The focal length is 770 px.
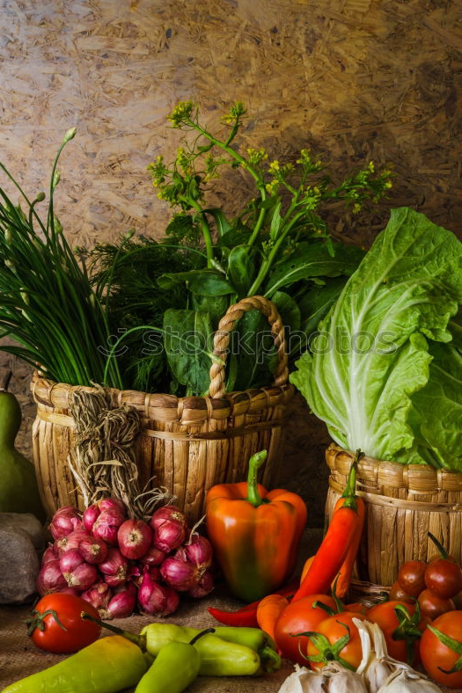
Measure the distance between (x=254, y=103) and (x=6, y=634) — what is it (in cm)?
203

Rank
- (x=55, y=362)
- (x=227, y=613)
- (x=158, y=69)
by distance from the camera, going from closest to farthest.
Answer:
(x=227, y=613) < (x=55, y=362) < (x=158, y=69)

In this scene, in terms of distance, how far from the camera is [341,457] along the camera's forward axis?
2.23 meters

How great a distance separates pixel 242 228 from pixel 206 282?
0.30 m

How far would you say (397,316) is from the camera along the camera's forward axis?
206cm

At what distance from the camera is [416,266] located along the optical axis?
2.14 meters

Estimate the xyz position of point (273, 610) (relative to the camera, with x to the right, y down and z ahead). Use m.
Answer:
(0.11, 0.70, 2.04)

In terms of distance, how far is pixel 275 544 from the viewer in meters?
2.25

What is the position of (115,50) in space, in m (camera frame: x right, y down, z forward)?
(-0.44, -1.12, 2.95)

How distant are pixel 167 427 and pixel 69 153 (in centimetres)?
128

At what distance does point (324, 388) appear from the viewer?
2278 mm

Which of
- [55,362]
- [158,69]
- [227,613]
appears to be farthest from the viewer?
[158,69]

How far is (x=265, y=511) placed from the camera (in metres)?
2.25

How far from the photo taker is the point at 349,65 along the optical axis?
2.91m

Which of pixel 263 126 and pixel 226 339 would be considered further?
pixel 263 126

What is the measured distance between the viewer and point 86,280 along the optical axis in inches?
100

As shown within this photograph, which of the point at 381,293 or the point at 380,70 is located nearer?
the point at 381,293

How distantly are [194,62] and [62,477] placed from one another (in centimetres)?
162

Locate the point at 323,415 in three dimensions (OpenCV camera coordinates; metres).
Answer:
(0.28, 0.21, 2.30)

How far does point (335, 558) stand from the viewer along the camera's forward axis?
2053 mm

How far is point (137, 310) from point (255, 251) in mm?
479

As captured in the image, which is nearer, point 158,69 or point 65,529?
point 65,529

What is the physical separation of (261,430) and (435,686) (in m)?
1.06
